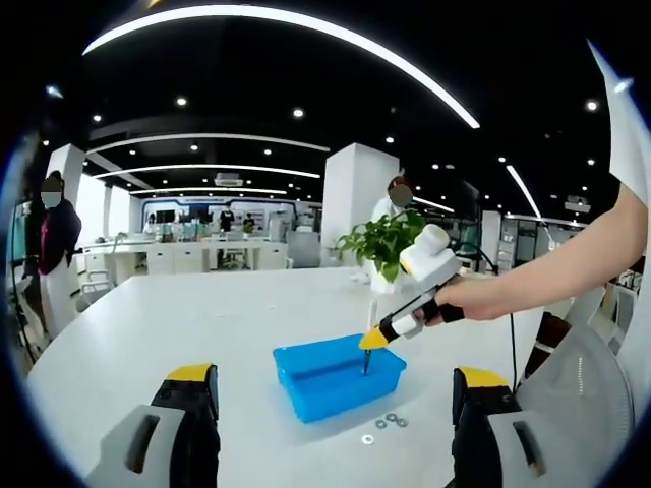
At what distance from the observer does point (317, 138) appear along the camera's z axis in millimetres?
3076

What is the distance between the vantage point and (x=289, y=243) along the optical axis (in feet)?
9.319

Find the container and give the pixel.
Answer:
(305, 392)

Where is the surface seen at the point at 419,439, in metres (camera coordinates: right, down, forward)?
(0.103, 0.217, 0.184)

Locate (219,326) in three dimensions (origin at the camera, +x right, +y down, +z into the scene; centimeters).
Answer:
(-28.5, 15.3, 45.1)

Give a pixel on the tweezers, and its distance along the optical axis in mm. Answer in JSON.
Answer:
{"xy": [366, 362], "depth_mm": 323}

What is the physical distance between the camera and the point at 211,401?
0.211ft

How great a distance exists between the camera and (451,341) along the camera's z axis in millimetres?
445

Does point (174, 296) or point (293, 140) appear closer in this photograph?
point (174, 296)

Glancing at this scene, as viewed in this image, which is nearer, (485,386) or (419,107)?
(485,386)

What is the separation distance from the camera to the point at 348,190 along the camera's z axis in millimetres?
3057

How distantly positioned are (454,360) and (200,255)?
8.574 ft

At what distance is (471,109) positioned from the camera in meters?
1.567

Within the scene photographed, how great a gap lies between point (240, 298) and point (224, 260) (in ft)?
14.024

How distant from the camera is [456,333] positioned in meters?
0.481

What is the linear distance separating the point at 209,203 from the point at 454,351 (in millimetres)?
5333

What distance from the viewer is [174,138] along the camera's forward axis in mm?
2459

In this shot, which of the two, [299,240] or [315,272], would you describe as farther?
[299,240]

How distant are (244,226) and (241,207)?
45.6cm
